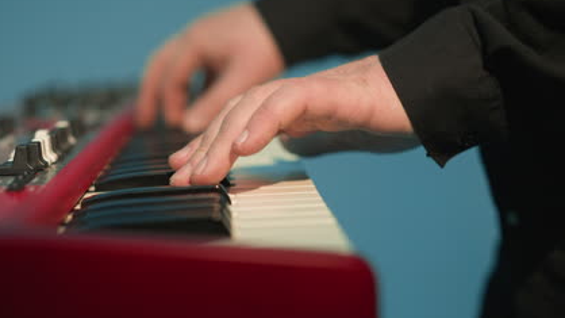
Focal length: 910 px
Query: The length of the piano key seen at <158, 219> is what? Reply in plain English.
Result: I'd put the piano key seen at <158, 219> at 3.5 inches.
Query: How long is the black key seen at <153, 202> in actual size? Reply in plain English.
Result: It comes to about 3.6 inches.
